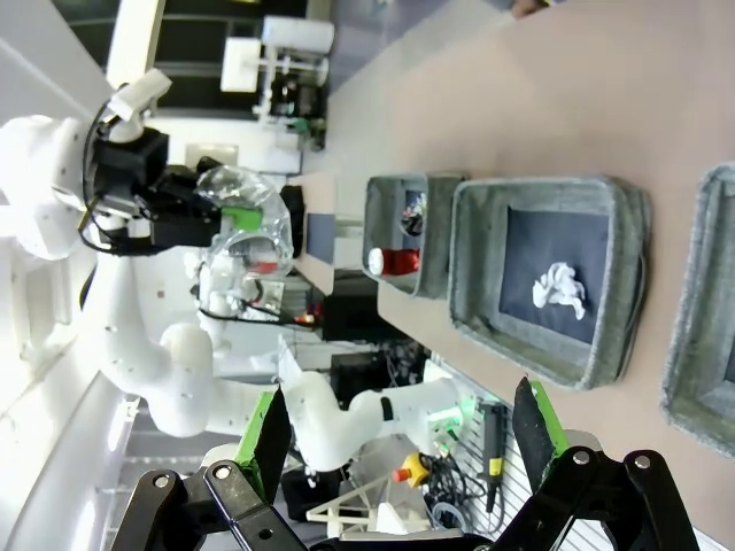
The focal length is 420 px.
Q: Which one's further back, the surface at 196,121 or the surface at 381,117?
A: the surface at 196,121
Q: Which one's further back, the surface at 185,117 or the surface at 498,44?
A: the surface at 185,117
Q: Which one's further back, the surface at 351,108 or the surface at 647,327?
A: the surface at 351,108
Q: distance the surface at 196,121 and the surface at 498,44
Measure in metres.
A: 5.96 m
Q: How far away from the viewer does the surface at 504,78 sit? Measure in metres.
A: 0.59 m
Q: dist the surface at 381,117 to the surface at 351,108? Measure in metres.
A: 0.82 m
